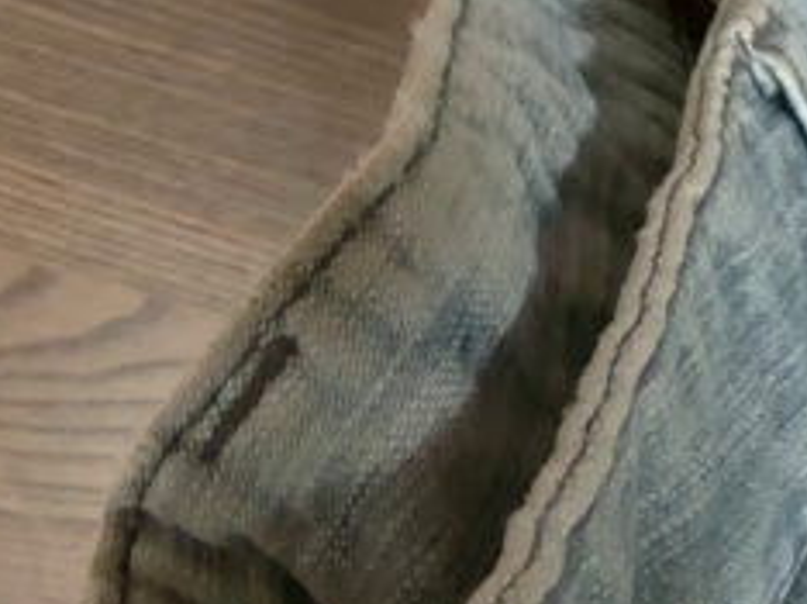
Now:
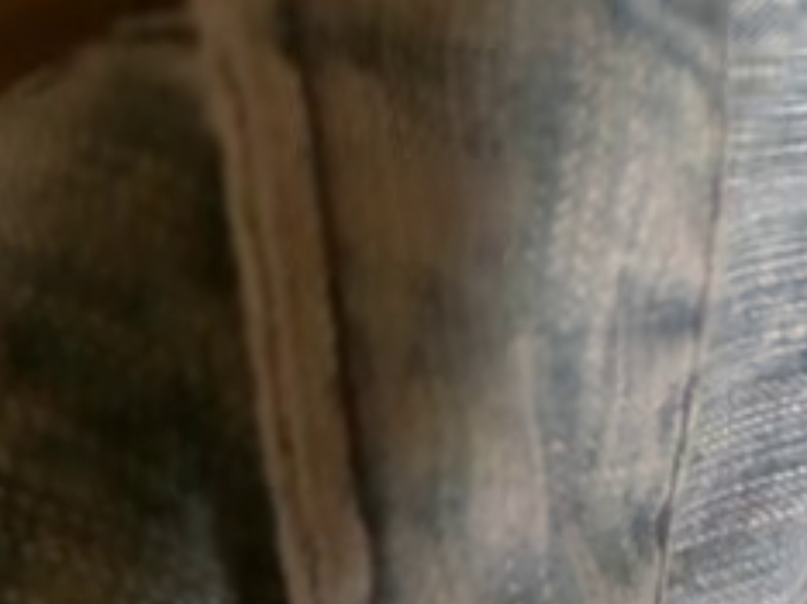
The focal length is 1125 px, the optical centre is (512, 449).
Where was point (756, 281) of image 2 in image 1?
out of view
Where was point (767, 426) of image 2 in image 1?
out of view
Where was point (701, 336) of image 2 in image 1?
out of view
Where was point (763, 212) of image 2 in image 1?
out of view
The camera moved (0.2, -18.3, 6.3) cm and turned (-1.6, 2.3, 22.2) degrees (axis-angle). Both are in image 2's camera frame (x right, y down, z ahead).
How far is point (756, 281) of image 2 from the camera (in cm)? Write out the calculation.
In image 1: out of view, so can't triangulate
Depth by eye ≈ 15.4 cm
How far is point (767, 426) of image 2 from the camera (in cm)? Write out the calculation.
In image 1: out of view, so can't triangulate
Depth by eye ≈ 16.5 cm
